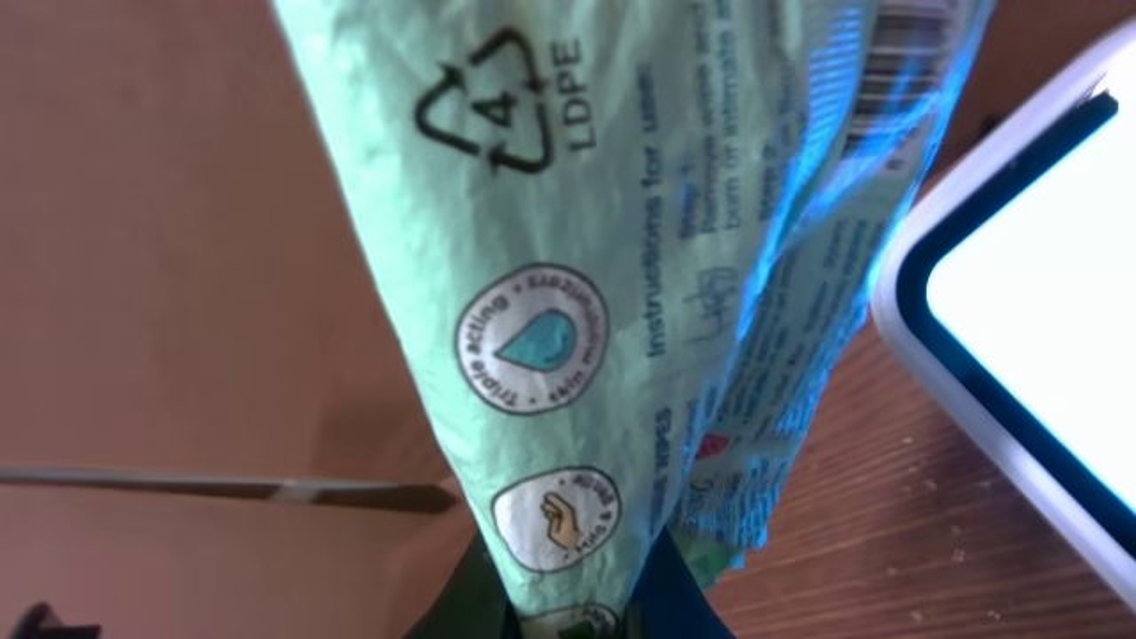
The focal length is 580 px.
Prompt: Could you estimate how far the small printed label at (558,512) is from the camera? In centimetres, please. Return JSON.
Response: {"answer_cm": 5.9}

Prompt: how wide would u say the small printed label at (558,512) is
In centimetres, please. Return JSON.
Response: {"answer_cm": 1.3}

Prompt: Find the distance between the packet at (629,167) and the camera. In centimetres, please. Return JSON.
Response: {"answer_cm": 5.2}

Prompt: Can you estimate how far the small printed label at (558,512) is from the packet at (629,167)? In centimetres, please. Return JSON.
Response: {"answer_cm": 3.5}

